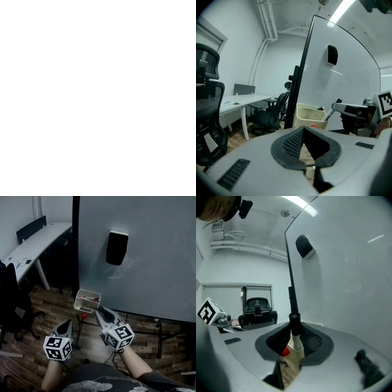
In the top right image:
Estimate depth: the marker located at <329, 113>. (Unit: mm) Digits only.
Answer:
173
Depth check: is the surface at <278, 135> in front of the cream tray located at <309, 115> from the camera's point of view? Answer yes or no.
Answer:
yes
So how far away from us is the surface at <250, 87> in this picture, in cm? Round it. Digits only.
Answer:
150
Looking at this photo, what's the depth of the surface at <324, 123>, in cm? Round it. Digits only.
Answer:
17
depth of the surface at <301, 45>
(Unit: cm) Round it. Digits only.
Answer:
162
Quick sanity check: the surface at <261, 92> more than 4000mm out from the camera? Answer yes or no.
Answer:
no
